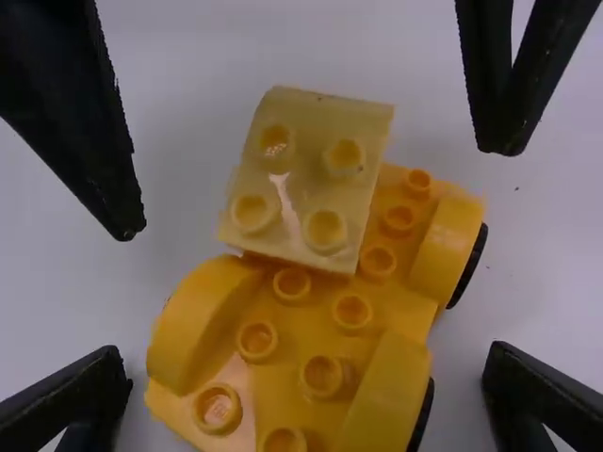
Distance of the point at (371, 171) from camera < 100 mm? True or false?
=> True.
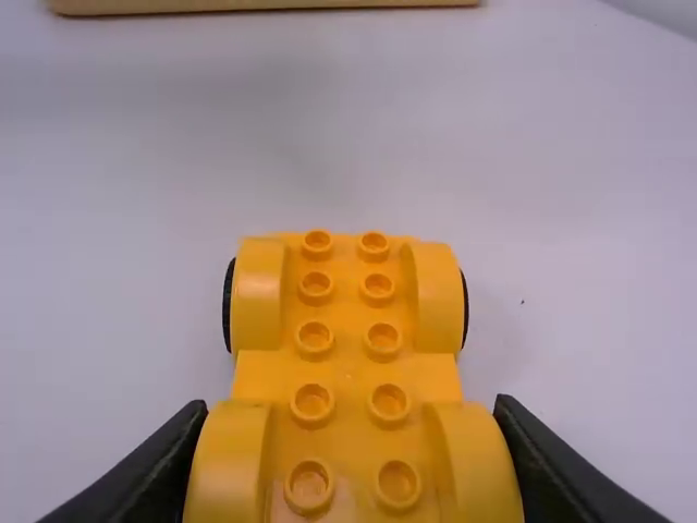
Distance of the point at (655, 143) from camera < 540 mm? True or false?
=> True.
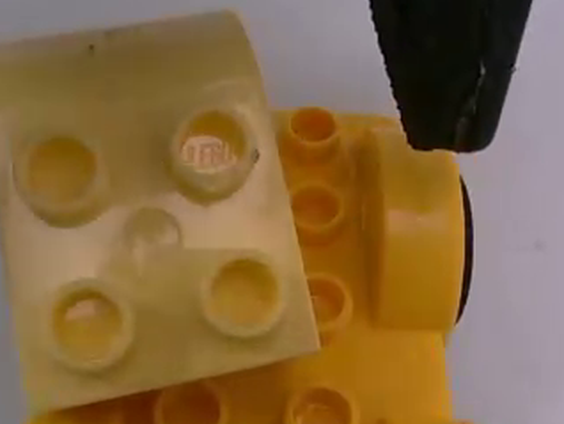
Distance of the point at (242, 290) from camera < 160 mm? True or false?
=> True.
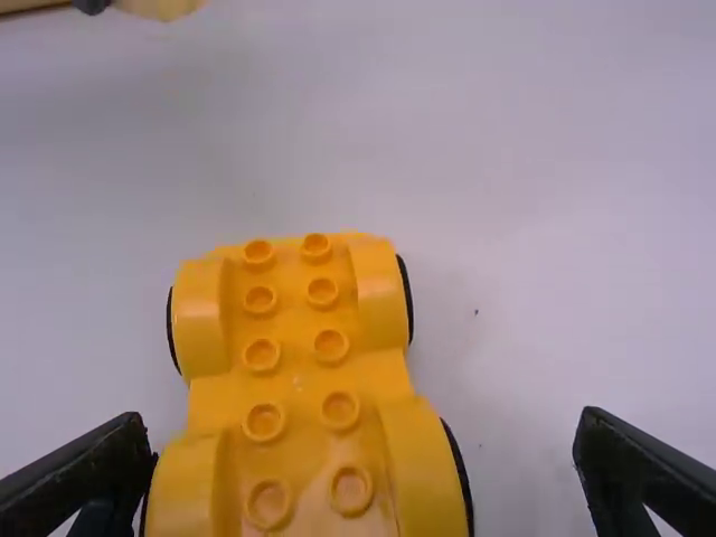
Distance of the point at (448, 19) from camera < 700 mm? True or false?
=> True.
